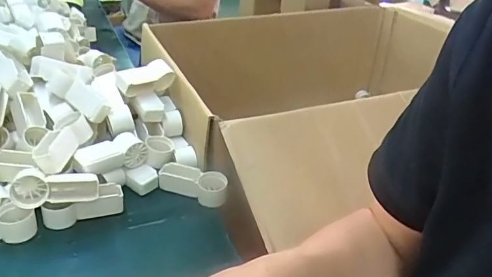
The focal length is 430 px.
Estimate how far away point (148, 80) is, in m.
0.601
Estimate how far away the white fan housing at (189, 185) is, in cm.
57.1
